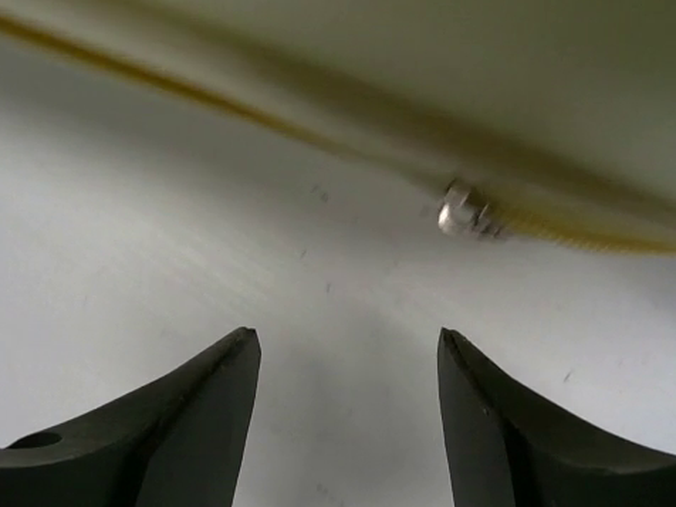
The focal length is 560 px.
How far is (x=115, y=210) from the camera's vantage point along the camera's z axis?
221mm

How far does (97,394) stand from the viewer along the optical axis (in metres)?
0.229

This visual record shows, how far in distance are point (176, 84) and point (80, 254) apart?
76mm

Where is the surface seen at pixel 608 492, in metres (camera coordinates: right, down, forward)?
(0.023, 0.020, 0.044)

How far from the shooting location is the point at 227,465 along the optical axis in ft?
0.396

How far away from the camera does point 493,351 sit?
215 mm

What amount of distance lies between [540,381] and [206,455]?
0.502ft

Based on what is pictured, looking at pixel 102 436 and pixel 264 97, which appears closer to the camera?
pixel 102 436

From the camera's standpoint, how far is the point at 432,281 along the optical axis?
0.214m

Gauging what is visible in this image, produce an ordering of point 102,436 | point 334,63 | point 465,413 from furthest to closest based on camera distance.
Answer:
1. point 334,63
2. point 465,413
3. point 102,436

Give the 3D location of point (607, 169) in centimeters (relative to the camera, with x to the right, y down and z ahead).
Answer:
(10.2, -3.2, 20.5)

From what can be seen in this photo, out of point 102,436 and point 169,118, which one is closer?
point 102,436

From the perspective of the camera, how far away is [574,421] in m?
0.084

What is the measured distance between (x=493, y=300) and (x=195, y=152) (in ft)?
0.419

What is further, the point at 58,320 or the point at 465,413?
the point at 58,320

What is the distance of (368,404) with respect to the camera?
0.725 feet

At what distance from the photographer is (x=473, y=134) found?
20.8 cm

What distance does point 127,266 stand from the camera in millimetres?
223

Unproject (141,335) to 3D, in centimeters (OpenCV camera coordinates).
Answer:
(-7.9, 3.3, 22.5)

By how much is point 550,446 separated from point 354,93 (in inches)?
6.50

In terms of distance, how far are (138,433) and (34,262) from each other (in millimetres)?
174

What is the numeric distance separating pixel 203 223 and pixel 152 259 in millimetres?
25

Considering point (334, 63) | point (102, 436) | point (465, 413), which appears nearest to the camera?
point (102, 436)
